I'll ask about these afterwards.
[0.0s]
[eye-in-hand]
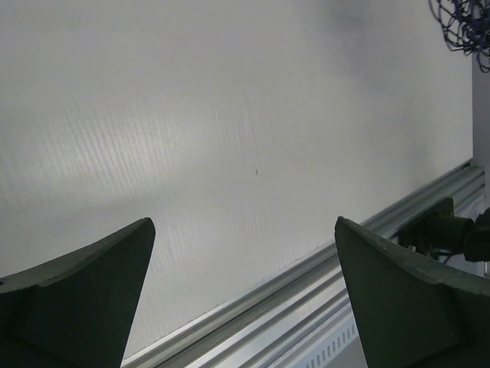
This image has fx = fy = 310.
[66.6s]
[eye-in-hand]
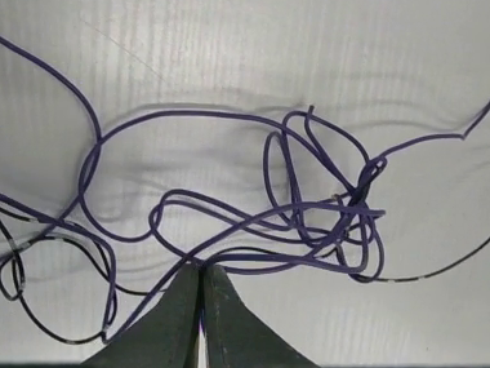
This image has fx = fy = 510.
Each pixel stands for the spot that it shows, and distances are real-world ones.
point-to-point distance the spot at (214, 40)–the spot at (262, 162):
5 centimetres
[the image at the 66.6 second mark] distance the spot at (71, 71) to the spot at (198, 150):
6 centimetres
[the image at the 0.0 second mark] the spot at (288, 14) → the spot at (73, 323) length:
35 centimetres
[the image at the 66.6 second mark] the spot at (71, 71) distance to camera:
17 centimetres
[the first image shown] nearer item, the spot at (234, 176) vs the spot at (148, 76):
The spot at (148, 76)
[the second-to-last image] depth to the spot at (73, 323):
8 centimetres
